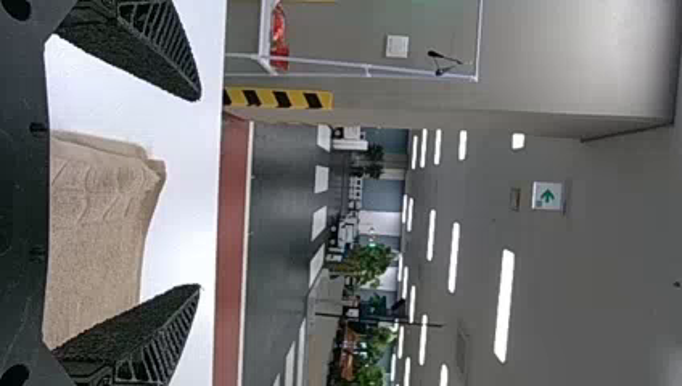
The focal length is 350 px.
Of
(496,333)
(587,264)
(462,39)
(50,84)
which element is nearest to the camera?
(50,84)

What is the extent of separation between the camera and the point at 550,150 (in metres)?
3.20

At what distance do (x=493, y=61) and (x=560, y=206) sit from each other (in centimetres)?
156.5

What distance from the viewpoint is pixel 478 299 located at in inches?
196.09

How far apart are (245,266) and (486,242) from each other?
3.31 m

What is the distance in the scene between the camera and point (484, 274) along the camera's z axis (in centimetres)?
479.9

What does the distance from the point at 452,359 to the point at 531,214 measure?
12.091ft

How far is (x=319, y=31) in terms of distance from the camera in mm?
2063

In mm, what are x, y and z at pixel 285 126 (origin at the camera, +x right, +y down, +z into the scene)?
(-702, -824, 4399)

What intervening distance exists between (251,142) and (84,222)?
3015 mm

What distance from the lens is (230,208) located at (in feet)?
9.25

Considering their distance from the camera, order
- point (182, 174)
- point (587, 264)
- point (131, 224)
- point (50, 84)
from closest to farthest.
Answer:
point (50, 84) → point (131, 224) → point (182, 174) → point (587, 264)

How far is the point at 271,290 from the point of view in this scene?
4.23 meters

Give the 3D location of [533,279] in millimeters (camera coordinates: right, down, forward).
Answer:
(1881, 858, 3390)

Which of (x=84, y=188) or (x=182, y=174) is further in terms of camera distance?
(x=182, y=174)

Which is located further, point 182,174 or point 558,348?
point 558,348

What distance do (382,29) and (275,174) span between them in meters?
2.43

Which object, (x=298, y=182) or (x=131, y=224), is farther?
(x=298, y=182)

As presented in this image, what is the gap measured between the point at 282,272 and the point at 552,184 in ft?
10.94

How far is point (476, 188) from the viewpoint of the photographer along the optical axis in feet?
17.88

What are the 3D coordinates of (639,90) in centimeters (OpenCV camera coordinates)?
(164.8, -55.7, 190.6)

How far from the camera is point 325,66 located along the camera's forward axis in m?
2.04

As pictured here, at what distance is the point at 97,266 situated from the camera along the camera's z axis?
33.6 centimetres
